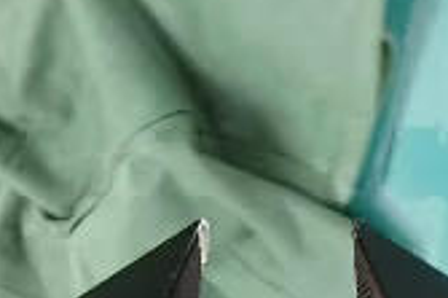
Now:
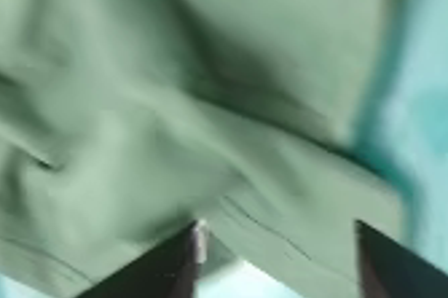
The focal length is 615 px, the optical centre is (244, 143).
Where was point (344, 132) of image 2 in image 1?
[351, 194]
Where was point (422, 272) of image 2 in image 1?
on the gripper
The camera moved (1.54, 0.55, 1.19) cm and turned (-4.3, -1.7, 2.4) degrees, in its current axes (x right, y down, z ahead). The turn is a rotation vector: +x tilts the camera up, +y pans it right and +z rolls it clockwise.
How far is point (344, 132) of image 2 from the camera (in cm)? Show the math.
Same point in image 1: (351, 194)
Lens distortion: small
With the camera's turn undone = (351, 194) rotated by (4.3, 1.7, -2.4) degrees = (371, 143)
Disparity in x = 371 - 344 = 27 px
Pixels from centre = 371 - 244 = 127 px
Depth = (focal length * move right - pixels from centre * move ahead) / disparity = (615 * 1.54 - 127 * 1.19) / 27 = (947.1 - 151.13) / 27 = 795.97 / 27 = 29.5 cm
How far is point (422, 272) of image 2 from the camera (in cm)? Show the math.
Same point in image 1: it moves with the camera, so can't triangulate
Estimated depth ≈ 12.9 cm
